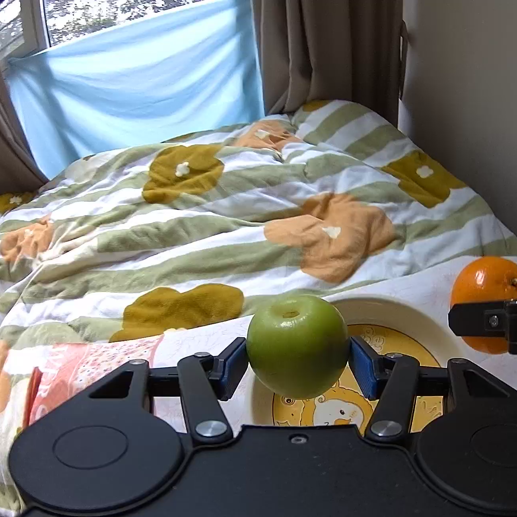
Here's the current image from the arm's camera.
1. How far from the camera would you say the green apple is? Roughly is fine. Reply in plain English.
Somewhere near 124 millimetres.
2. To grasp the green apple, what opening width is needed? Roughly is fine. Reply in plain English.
Around 47 millimetres, I'd say.
